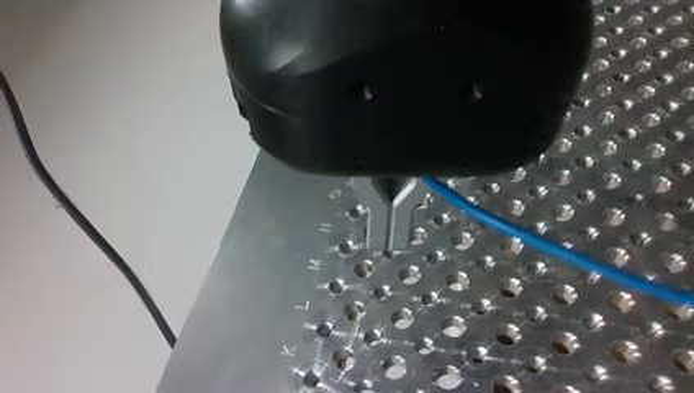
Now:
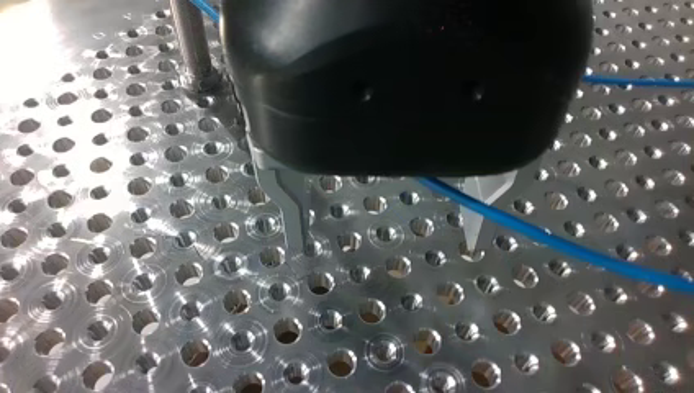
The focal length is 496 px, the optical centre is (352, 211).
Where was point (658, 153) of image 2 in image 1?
out of view
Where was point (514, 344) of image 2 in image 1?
out of view
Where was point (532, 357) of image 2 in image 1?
out of view
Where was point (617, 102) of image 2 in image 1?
out of view
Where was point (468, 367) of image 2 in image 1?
out of view
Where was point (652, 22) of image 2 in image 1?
out of view
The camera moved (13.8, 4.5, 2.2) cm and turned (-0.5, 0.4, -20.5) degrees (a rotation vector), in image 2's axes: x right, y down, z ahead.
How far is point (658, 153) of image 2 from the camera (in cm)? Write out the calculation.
In image 1: out of view, so can't triangulate
Depth ~ 21.9 cm
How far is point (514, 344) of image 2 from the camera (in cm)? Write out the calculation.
In image 1: out of view, so can't triangulate
Depth ~ 16.2 cm
